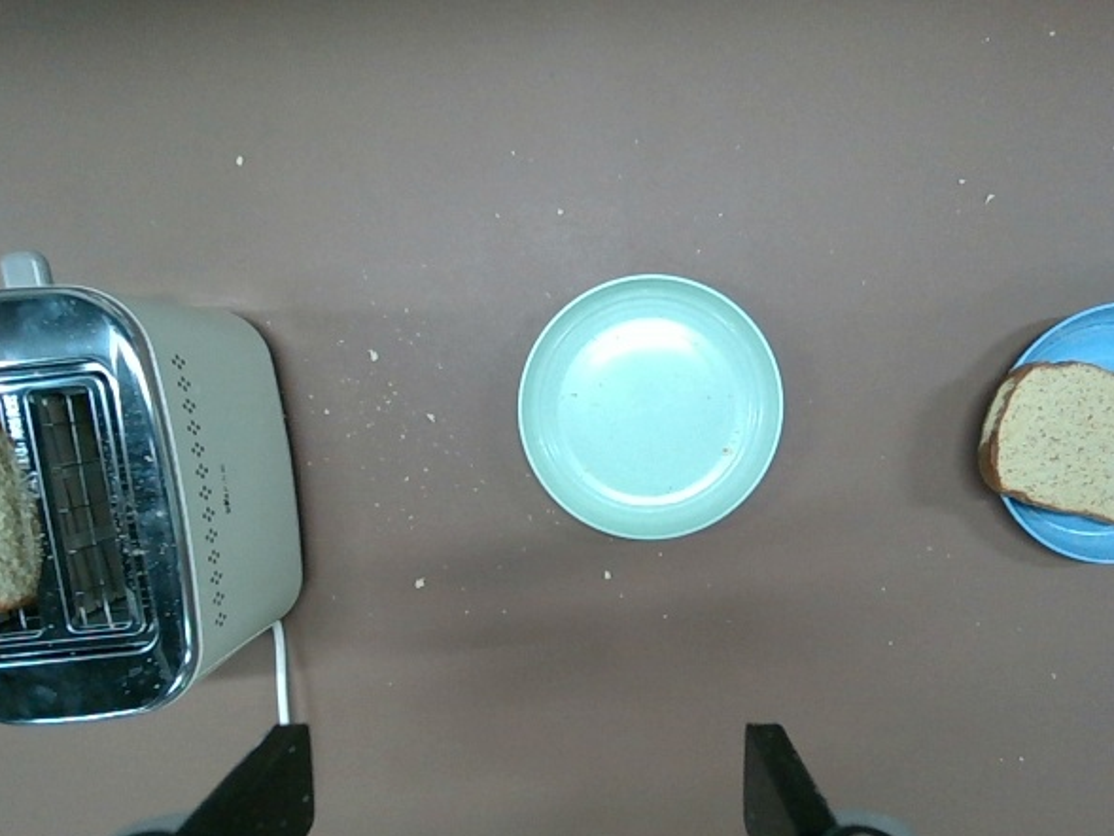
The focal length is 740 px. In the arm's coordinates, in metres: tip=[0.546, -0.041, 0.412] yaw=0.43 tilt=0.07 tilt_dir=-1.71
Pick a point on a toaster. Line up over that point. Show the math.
Toaster: at (137, 407)
Spot straight below the gripper: (583, 465)
Error right in the picture ≈ -0.236 m
Error up in the picture ≈ 0.063 m
Picture right, in the arm's axes = (cos(yaw), sin(yaw)) = (cos(0.43), sin(0.43)) = (0.909, 0.417)
Picture up, in the arm's axes = (-sin(yaw), cos(yaw)) = (-0.417, 0.909)
Move = error right × picture right + error up × picture up = -0.236 × (0.909, 0.417) + 0.063 × (-0.417, 0.909) = (-0.241, -0.041) m
Target = tip + move = (0.546, -0.041) + (-0.241, -0.041) = (0.305, -0.082) m
Distance to move = √((-0.241)² + (-0.041)²) = 0.244 m
Lined up before moving (within 0.02 m)? 0.244 ≥ 0.02, so no
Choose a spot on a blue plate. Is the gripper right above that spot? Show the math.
Blue plate: at (649, 407)
Spot straight below the gripper: (583, 465)
Error right in the picture ≈ 0.052 m
Error up in the picture ≈ 0.043 m
Picture right, in the arm's axes = (cos(yaw), sin(yaw)) = (cos(0.43), sin(0.43)) = (0.909, 0.417)
Picture up, in the arm's axes = (-sin(yaw), cos(yaw)) = (-0.417, 0.909)
Move = error right × picture right + error up × picture up = 0.052 × (0.909, 0.417) + 0.043 × (-0.417, 0.909) = (0.029, 0.061) m
Target = tip + move = (0.546, -0.041) + (0.029, 0.061) = (0.575, 0.020) m
Distance to move = √(0.029² + 0.061²) = 0.068 m
Lined up (within 0.02 m)? 0.068 ≥ 0.02, so no
